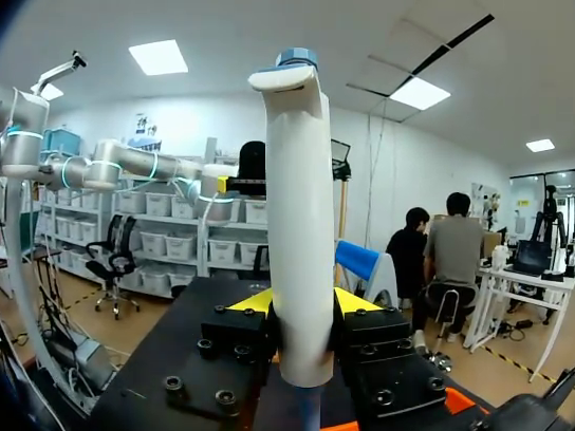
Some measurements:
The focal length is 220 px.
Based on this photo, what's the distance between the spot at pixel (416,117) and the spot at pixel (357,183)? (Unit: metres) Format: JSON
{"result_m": 1.42}
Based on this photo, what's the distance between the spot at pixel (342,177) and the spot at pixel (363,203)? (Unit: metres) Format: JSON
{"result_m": 0.69}
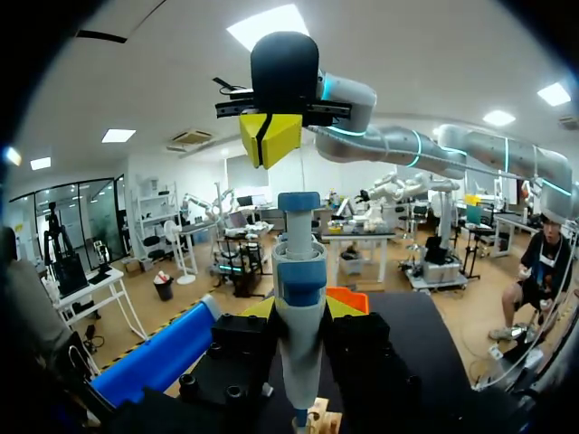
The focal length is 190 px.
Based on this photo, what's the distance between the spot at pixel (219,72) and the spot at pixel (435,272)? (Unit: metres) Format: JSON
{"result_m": 3.26}
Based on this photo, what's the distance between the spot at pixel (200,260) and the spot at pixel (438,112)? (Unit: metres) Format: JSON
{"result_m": 5.49}
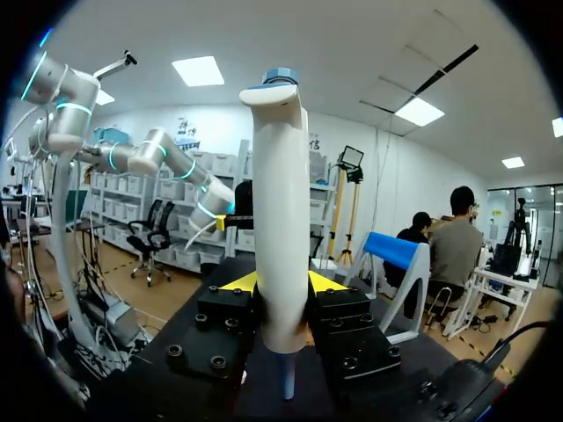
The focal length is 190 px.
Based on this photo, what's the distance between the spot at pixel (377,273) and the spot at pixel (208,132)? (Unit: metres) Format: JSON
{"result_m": 3.58}
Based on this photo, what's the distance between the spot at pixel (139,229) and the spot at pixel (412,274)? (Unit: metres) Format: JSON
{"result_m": 2.91}
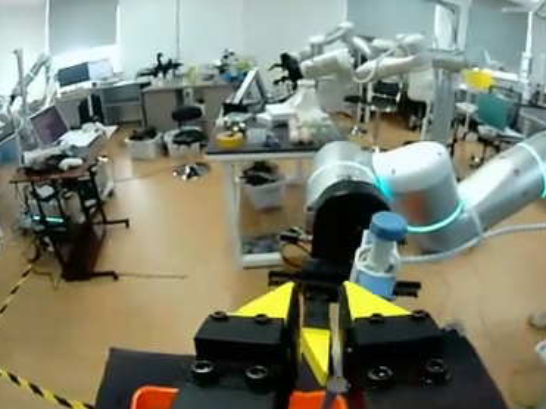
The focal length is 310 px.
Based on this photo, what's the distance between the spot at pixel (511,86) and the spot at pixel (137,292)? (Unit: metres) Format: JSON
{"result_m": 5.54}
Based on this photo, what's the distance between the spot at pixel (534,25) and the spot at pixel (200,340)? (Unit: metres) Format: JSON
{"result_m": 7.48}
